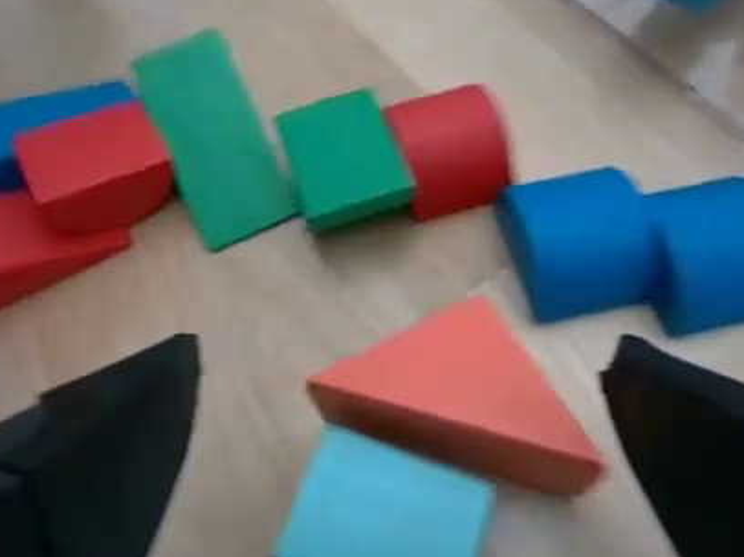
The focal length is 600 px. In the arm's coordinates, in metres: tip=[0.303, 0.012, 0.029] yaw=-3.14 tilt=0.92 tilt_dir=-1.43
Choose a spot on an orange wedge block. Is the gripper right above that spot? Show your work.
Orange wedge block: pixel (470, 387)
Spot straight below the gripper: (415, 377)
Gap right in the picture ≈ 0.011 m
Gap up in the picture ≈ -0.002 m
Picture right, in the arm's axes = (cos(yaw), sin(yaw)) = (cos(-3.14), sin(-3.14)) = (-1.000, -0.002)
Picture up, in the arm's axes = (-sin(yaw), cos(yaw)) = (0.002, -1.000)
Move = gap right · picture right + gap up · picture up = 0.011 · (-1.000, -0.002) + (-0.002) · (0.002, -1.000) = (-0.011, 0.002) m
New position = tip + move = (0.303, 0.012) + (-0.011, 0.002) = (0.292, 0.014) m
Distance to move = √((-0.011)² + 0.002²) = 0.011 m
Lined up (within 0.02 m)? 0.011 < 0.02, so yes
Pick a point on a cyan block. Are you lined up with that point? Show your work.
Cyan block: pixel (378, 508)
Spot straight below the gripper: (415, 377)
Gap right in the picture ≈ -0.009 m
Gap up in the picture ≈ -0.023 m
Picture right, in the arm's axes = (cos(yaw), sin(yaw)) = (cos(-3.14), sin(-3.14)) = (-1.000, -0.002)
Picture up, in the arm's axes = (-sin(yaw), cos(yaw)) = (0.002, -1.000)
Move = gap right · picture right + gap up · picture up = -0.009 · (-1.000, -0.002) + (-0.023) · (0.002, -1.000) = (0.009, 0.023) m
New position = tip + move = (0.303, 0.012) + (0.009, 0.023) = (0.312, 0.035) m
Distance to move = √(0.009² + 0.023²) = 0.025 m
Lined up (within 0.02 m)? 0.025 ≥ 0.02, so no
